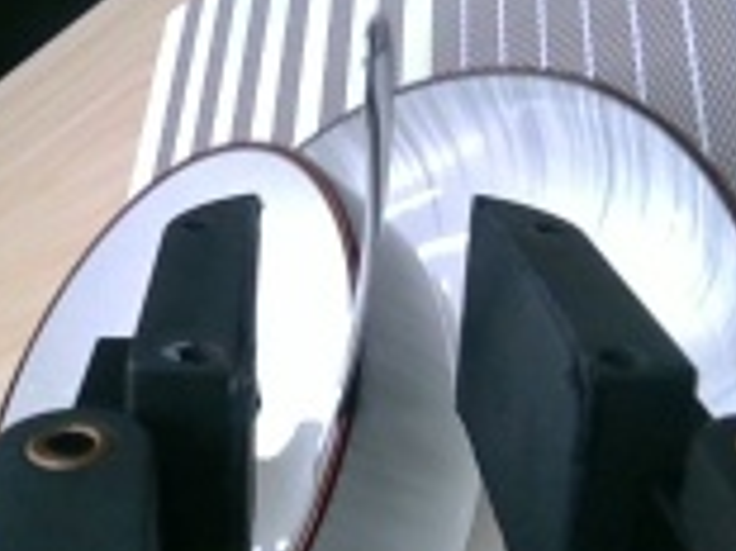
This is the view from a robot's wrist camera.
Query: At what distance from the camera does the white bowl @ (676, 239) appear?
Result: I'd say 7.9 inches.
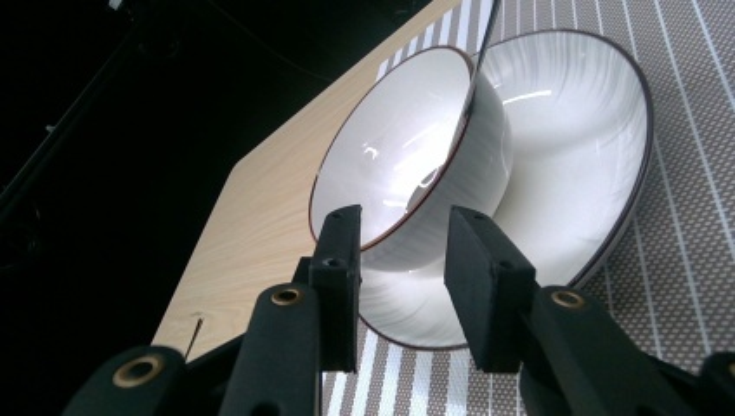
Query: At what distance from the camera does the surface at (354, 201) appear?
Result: I'd say 9.0 inches.
